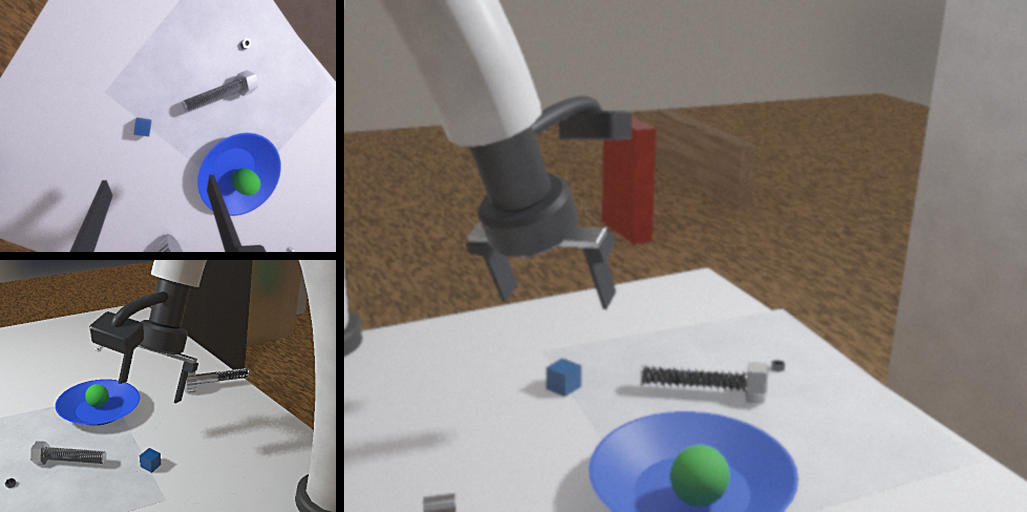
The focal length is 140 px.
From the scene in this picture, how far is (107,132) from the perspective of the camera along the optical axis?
212 millimetres

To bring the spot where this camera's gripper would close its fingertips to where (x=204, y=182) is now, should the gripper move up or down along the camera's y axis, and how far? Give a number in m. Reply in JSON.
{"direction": "down", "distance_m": 0.044}

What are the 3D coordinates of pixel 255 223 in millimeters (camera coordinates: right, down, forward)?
(184, 203, 288)

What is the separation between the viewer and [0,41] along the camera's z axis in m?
0.840

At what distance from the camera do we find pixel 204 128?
233 mm

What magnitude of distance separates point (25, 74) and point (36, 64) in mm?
19

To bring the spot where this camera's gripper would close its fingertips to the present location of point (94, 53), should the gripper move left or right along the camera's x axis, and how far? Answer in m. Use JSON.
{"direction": "left", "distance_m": 0.093}

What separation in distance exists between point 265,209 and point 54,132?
0.411m

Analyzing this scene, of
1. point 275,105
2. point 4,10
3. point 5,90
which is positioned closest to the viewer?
point 5,90

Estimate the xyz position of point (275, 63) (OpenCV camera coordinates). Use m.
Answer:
(0.180, -0.104, 0.230)

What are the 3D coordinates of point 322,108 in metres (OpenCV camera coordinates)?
(0.291, -0.033, 0.260)

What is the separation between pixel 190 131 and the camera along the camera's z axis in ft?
0.755

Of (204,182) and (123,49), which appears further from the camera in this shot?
(204,182)

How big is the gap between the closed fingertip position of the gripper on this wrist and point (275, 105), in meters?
0.250

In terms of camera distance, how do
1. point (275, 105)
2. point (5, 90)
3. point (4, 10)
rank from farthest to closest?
point (4, 10) → point (275, 105) → point (5, 90)

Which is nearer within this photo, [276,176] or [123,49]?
[123,49]

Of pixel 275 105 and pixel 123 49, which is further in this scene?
pixel 275 105

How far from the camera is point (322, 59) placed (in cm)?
59.0

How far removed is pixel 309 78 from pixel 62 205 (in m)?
0.473

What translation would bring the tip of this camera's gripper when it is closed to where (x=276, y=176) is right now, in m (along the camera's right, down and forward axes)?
(0.200, 0.038, 0.123)

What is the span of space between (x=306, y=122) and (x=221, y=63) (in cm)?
20.5

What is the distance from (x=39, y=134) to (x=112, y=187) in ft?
0.439

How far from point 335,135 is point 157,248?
0.416 meters

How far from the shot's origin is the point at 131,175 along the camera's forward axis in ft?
0.754

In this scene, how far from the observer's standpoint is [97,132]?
210 millimetres

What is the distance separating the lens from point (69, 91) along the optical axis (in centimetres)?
19.4

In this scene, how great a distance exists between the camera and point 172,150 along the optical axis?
232mm
